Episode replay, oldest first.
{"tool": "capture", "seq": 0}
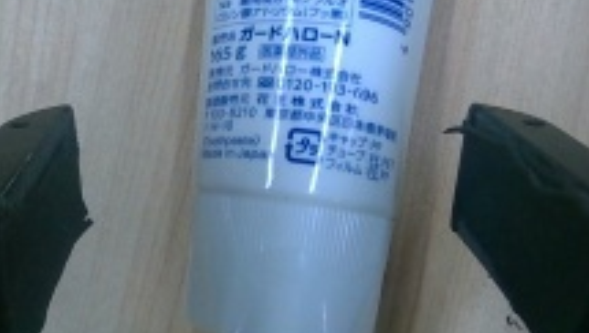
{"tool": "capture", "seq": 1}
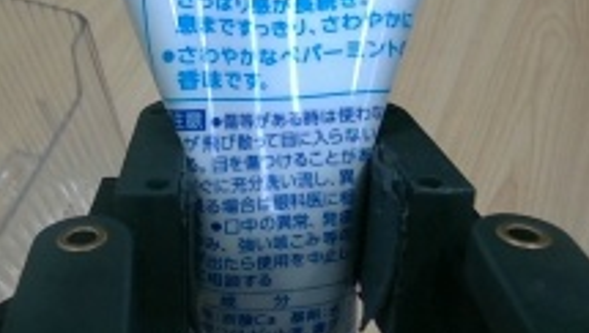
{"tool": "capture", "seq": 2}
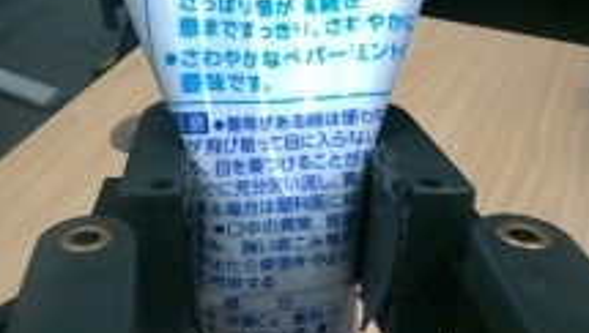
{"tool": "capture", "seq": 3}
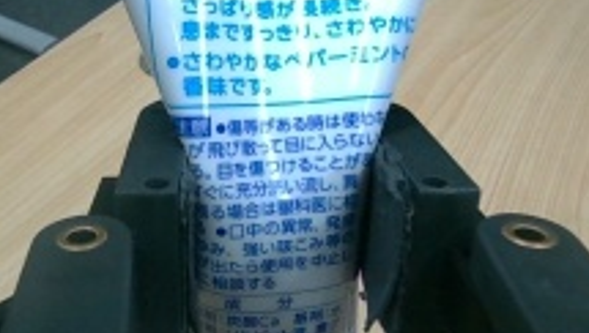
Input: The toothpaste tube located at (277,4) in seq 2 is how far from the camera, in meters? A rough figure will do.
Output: ~0.08 m
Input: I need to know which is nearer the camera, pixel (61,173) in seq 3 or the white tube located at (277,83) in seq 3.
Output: the white tube located at (277,83) in seq 3
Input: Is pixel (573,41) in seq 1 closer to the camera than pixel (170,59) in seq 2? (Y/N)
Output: N
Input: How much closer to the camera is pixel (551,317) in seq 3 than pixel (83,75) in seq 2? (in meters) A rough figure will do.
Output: 1.60 m
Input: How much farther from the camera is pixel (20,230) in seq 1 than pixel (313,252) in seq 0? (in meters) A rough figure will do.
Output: 0.09 m
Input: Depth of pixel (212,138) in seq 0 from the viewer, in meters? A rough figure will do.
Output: ~0.11 m
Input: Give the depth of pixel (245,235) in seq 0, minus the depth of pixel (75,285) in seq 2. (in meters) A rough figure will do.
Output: 0.04 m
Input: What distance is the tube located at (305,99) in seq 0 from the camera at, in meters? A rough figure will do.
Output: ~0.10 m
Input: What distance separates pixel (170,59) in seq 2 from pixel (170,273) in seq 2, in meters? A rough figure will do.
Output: ~0.03 m
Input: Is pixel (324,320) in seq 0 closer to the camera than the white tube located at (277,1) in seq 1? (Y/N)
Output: N
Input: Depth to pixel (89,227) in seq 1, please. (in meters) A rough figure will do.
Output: ~0.08 m
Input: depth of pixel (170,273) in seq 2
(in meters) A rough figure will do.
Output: ~0.08 m
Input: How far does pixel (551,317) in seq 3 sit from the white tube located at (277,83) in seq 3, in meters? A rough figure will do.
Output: ~0.05 m
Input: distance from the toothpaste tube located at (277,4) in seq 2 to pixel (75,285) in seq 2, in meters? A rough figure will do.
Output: ~0.05 m
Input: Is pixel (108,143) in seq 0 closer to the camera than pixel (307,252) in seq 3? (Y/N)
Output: N
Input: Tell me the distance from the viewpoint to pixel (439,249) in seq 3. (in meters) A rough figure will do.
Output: ~0.08 m
